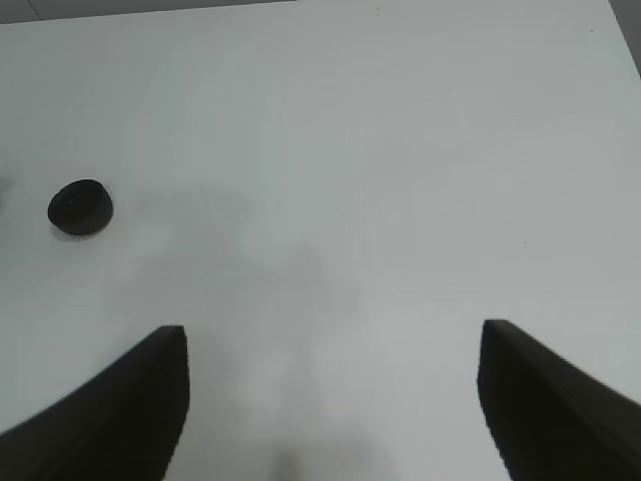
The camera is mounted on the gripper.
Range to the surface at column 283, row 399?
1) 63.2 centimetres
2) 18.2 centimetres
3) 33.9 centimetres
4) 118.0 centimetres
3
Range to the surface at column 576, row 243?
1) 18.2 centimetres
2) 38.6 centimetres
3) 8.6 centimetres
2
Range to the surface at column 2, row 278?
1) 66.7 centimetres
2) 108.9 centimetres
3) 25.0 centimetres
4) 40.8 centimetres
4
